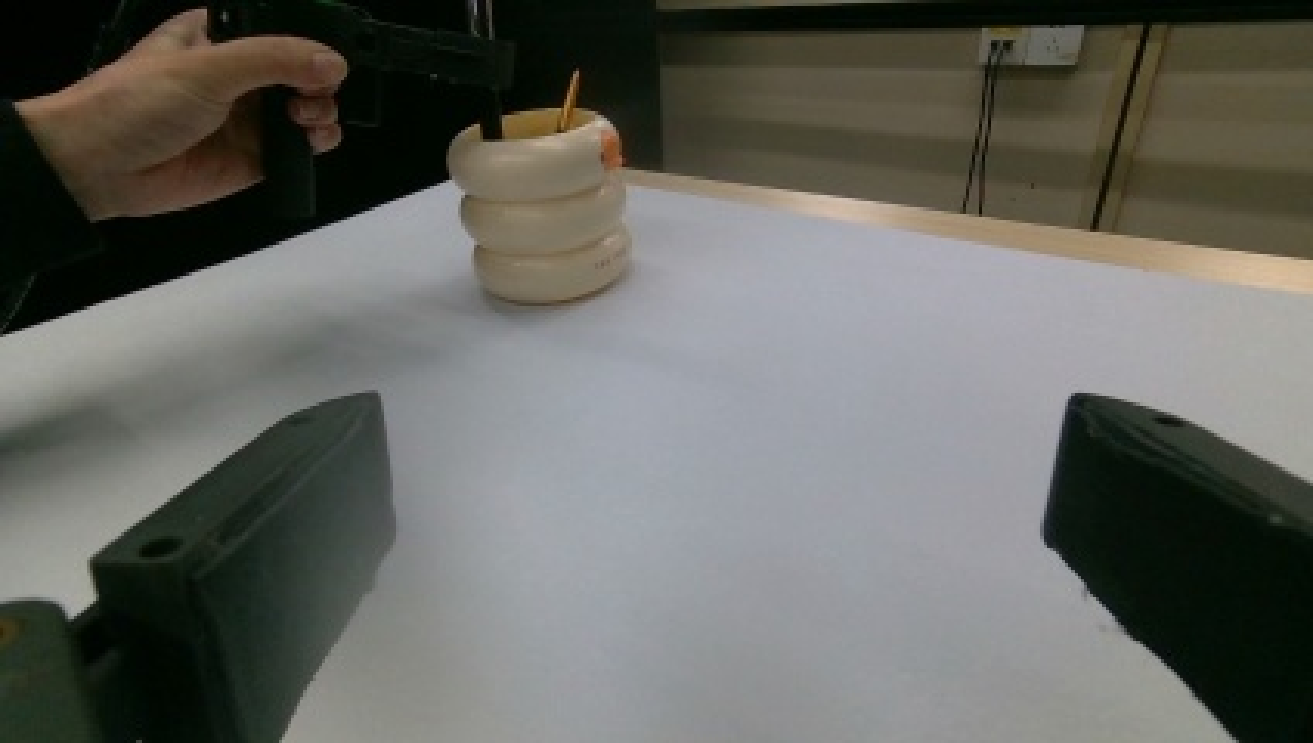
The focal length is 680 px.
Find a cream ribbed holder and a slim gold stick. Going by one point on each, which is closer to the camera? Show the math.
Cream ribbed holder: pixel (540, 181), depth: about 36.7 cm
Slim gold stick: pixel (571, 91), depth: about 42.0 cm
Comparison: 36.7 < 42.0
Answer: cream ribbed holder
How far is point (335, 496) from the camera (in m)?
0.07
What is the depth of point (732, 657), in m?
0.20
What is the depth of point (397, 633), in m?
0.22
